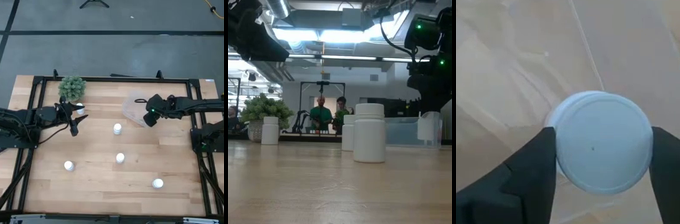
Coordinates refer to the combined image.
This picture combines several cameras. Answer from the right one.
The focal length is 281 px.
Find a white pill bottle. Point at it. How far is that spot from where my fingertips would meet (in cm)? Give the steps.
Where the fingertips would meet: pixel (598, 149), depth ≈ 10.9 cm
White pill bottle: pixel (603, 152), depth ≈ 9.5 cm
Forward = object depth − fingertip depth = 9.5 − 10.9 = -1.4 cm
Right of the fingertips ≈ 0.1 cm
Down from the fingertips ≈ -0.1 cm
Straight-line distance = √(forward² + right² + down²) = √((-1.4)² + 0.1² + (-0.1)²) = 1.4 cm
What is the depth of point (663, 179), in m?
0.085
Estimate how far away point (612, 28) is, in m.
0.201
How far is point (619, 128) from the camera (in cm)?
9.7
